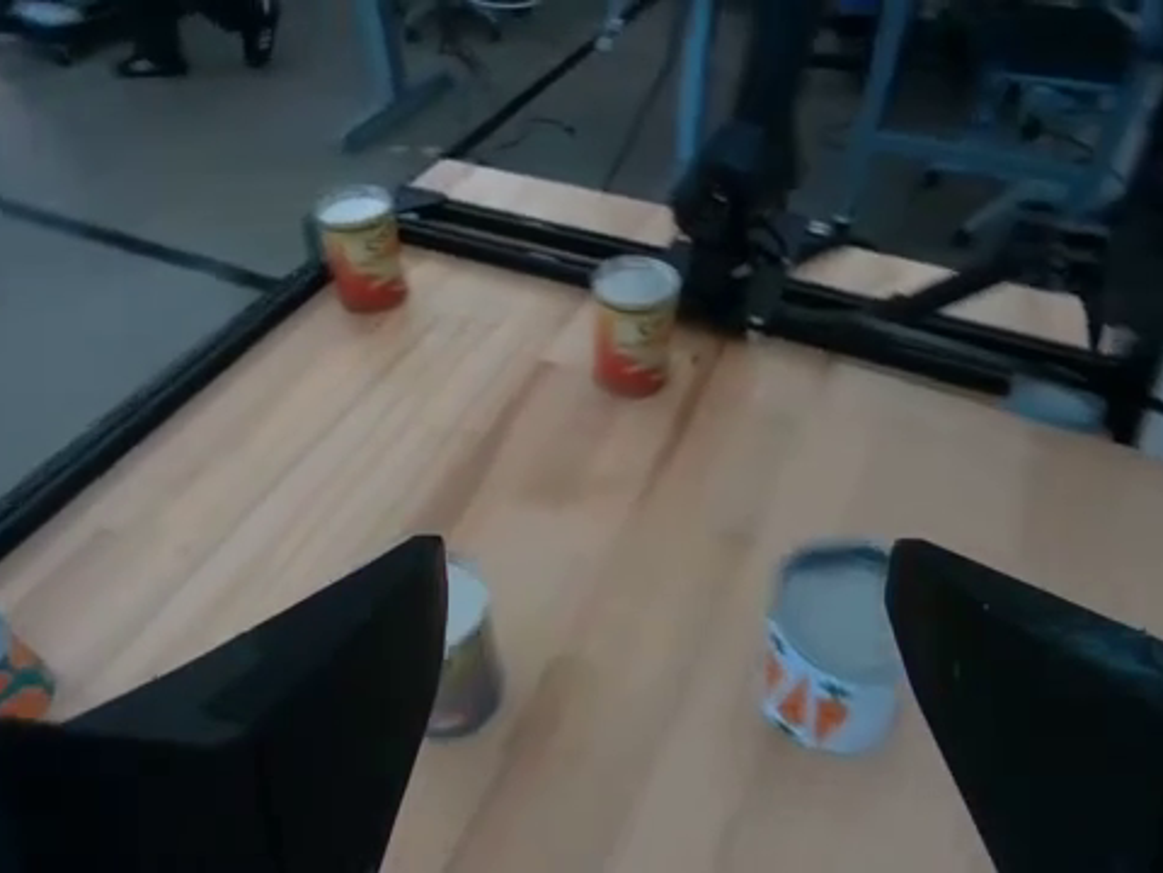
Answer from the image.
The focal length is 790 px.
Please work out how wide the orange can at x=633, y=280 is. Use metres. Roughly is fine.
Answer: 0.06 m
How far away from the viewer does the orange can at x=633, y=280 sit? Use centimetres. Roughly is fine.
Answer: 63 cm
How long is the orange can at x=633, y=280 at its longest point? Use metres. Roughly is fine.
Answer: 0.12 m
